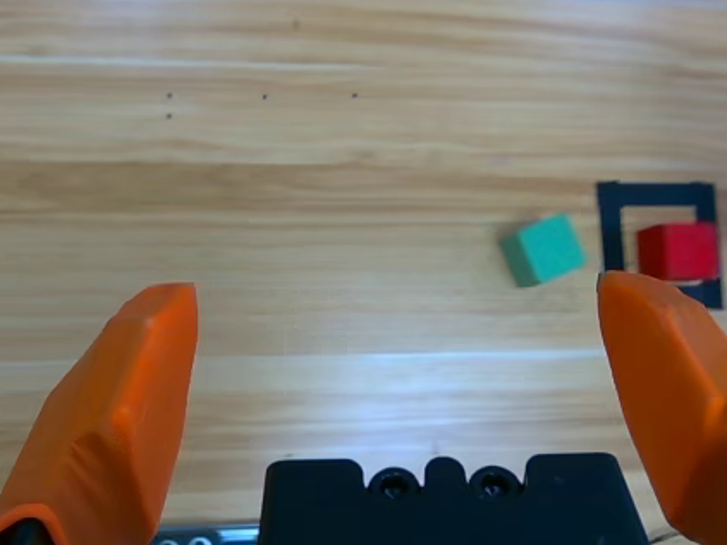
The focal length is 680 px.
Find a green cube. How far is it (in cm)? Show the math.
Position in the image: (545, 248)
Endpoints: (507, 264), (578, 237)
Size in pixels = √((578 - 507)² + (264 - 237)²) = 76 px
Physical size ≈ 5.4 cm
Distance from the camera = focal length × physical size / size in pixels = 680 × 5.4 / 76 = 48.3 cm
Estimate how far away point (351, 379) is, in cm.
48.4
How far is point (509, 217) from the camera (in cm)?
51.4
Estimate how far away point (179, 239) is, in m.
0.481
